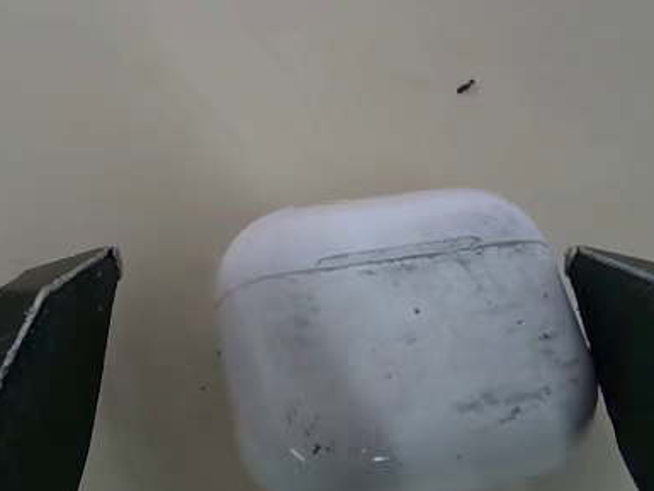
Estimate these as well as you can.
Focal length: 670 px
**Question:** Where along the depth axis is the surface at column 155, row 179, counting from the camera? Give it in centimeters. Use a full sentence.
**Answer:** The surface at column 155, row 179 appears at a camera distance of 12 cm.

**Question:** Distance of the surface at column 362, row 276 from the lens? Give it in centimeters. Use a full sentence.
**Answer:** Seen from the camera, the surface at column 362, row 276 lies at a depth of 9 cm.

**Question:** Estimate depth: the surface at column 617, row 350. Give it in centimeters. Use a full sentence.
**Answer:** From the lens, the surface at column 617, row 350 is about 9 cm away.

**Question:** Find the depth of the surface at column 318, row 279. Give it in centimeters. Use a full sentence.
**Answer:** The distance from the camera to the surface at column 318, row 279 is 9 cm.

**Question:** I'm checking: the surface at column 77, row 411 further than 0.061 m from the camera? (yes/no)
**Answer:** Yes.

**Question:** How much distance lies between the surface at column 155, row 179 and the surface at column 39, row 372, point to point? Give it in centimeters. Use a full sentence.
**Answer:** The distance of the surface at column 155, row 179 from the surface at column 39, row 372 is about 5 cm.

